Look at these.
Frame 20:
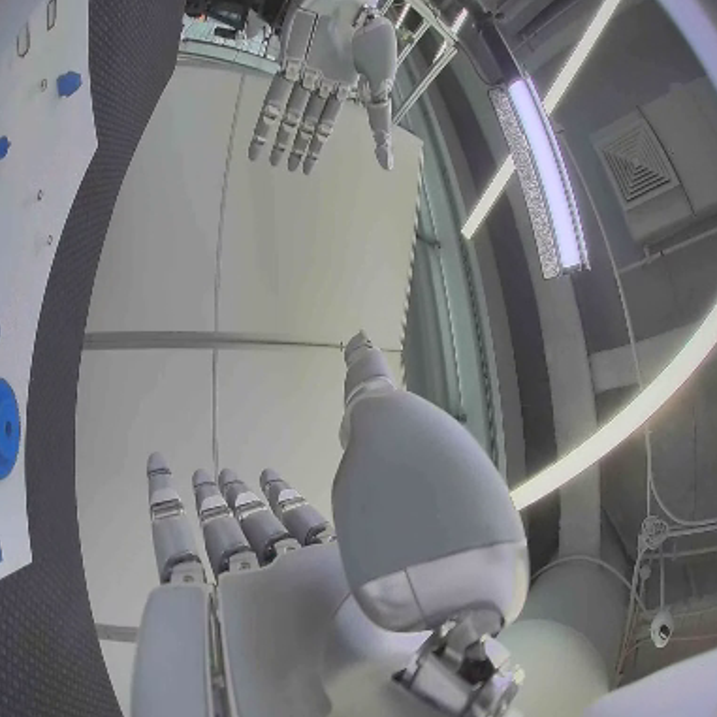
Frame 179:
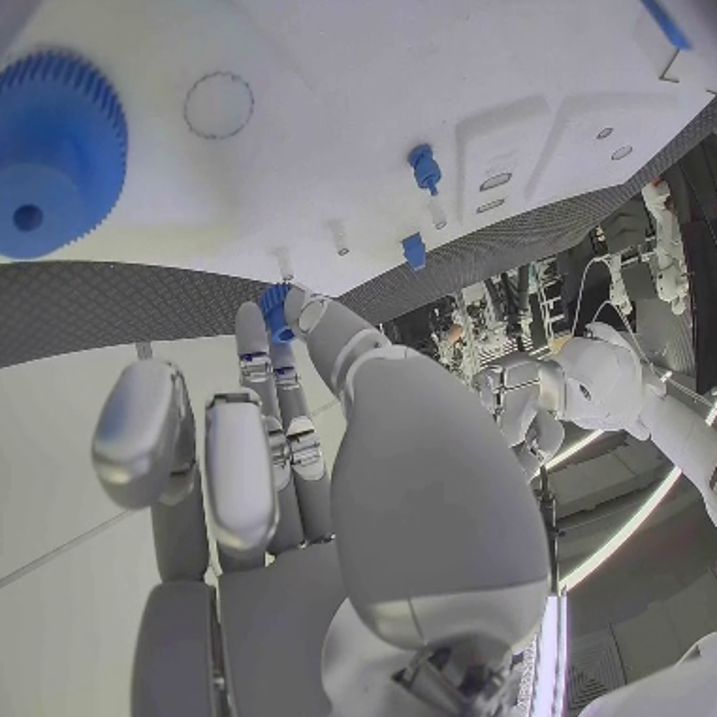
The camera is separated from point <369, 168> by thirteen centimetres.
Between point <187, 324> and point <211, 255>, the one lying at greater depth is point <187, 324>.
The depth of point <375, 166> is thirteen centimetres.
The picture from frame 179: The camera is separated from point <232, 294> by twenty-one centimetres.
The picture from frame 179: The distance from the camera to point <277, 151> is nine centimetres.
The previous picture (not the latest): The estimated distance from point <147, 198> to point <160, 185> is seven centimetres.
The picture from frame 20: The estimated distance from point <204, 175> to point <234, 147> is seventeen centimetres.
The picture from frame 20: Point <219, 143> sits eighty-nine centimetres from the camera.
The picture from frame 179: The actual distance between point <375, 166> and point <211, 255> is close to eleven centimetres.
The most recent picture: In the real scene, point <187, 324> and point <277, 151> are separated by nineteen centimetres, point to point.
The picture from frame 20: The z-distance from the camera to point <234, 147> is ninety-two centimetres.
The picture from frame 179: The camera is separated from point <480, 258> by forty centimetres.
